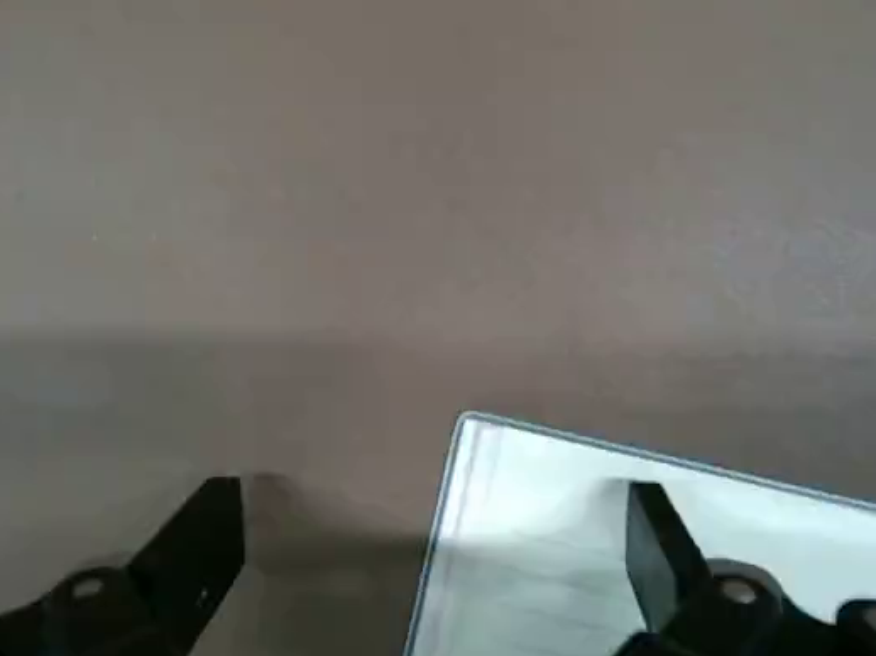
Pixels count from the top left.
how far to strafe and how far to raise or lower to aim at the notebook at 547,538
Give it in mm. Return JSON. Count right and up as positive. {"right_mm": 25, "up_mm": -6}
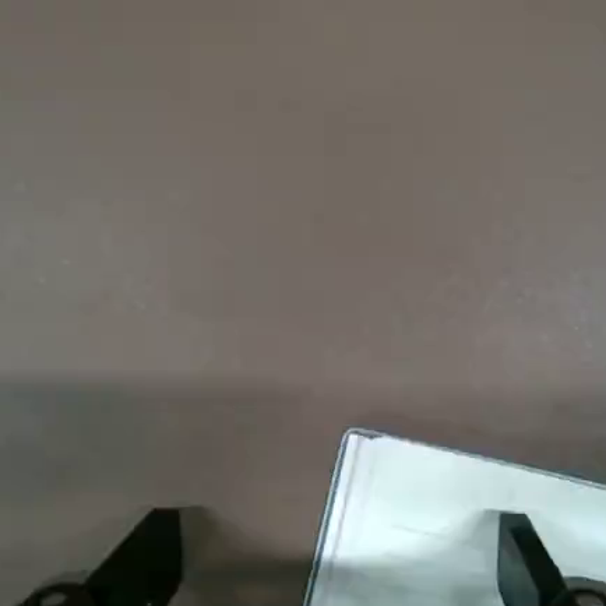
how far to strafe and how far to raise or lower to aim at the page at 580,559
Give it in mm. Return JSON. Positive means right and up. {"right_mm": 63, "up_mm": -3}
